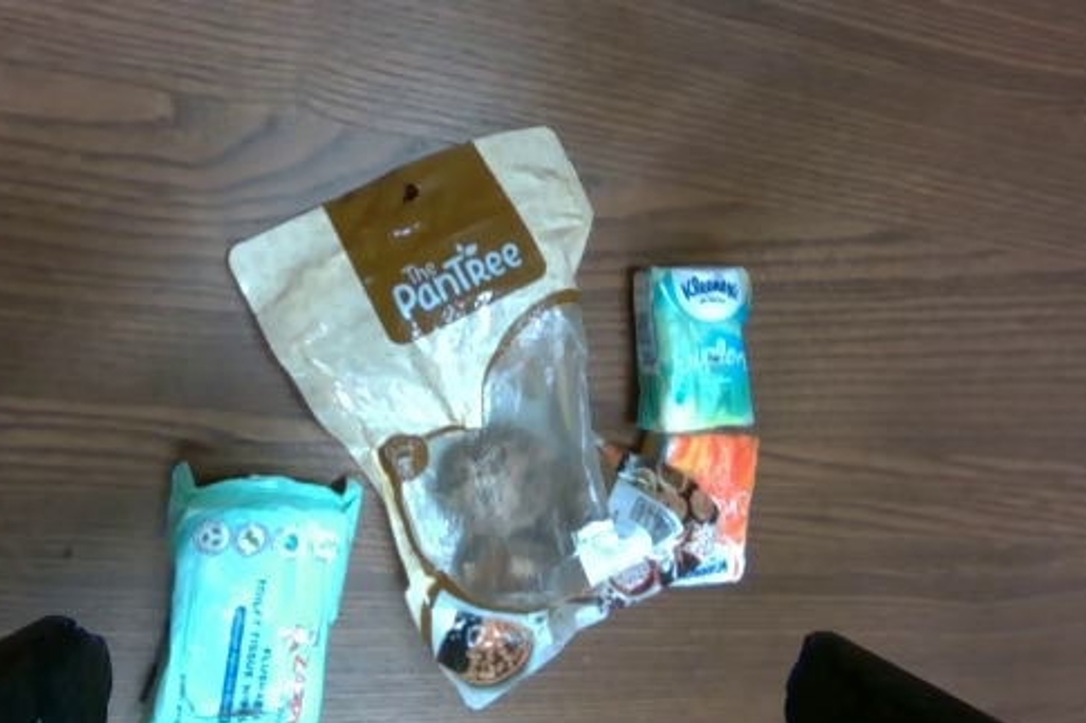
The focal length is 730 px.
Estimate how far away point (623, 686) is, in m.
0.38
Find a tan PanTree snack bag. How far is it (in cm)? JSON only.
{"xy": [406, 287], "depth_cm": 28.5}
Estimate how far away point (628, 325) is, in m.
0.35
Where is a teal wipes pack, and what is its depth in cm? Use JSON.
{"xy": [263, 529], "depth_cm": 29.3}
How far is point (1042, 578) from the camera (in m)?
0.46
